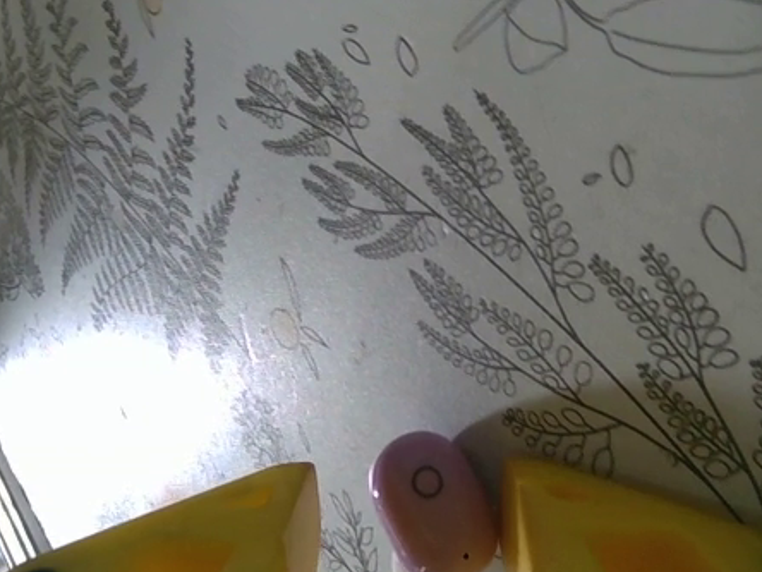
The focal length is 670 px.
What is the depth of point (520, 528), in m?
0.08
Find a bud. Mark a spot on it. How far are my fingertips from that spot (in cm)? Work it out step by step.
Where the fingertips would meet: at (409, 492), depth ≈ 9.3 cm
Bud: at (431, 511), depth ≈ 9.4 cm
Forward = object depth - fingertip depth = 9.4 - 9.3 = 0.1 cm
Right of the fingertips ≈ 0.3 cm
Down from the fingertips ≈ 0.3 cm
Straight-line distance = √(forward² + right² + down²) = √(0.1² + 0.3² + 0.3²) = 0.4 cm
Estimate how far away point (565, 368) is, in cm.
8.5
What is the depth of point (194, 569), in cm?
7.2
